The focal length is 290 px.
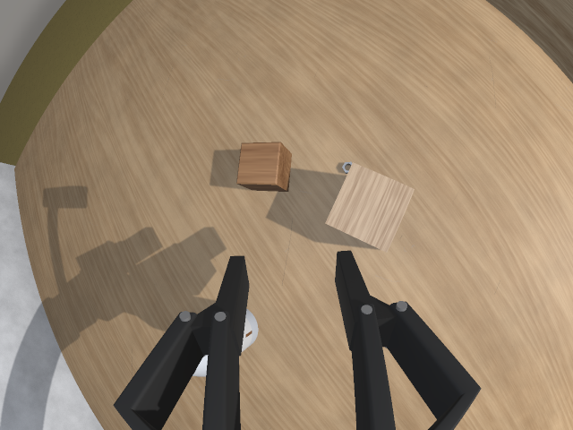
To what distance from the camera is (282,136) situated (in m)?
0.273

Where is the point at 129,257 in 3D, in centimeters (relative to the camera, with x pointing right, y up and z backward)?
(-19.6, -5.3, -31.8)

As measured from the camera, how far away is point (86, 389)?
0.339 m

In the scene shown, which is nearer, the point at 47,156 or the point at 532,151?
the point at 532,151

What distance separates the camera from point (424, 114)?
0.769 ft

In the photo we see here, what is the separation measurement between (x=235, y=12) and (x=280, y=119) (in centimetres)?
18.6

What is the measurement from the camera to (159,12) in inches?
14.07

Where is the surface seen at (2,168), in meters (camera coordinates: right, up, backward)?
(-0.683, 0.111, -0.439)

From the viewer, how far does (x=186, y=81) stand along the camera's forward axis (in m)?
0.317

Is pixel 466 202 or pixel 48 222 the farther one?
pixel 48 222

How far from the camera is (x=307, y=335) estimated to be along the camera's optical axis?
248 mm

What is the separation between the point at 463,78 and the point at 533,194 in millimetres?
132

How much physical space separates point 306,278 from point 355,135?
0.138m

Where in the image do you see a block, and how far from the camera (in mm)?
[264, 167], 235 mm

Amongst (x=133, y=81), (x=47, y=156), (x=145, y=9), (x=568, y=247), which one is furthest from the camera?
(x=47, y=156)

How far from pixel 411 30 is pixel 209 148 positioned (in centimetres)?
25.6

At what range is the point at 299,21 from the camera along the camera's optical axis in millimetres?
280

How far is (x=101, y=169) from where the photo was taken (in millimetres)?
350

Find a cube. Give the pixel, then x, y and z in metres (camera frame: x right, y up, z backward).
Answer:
(370, 207), at (0.059, 0.005, -0.196)
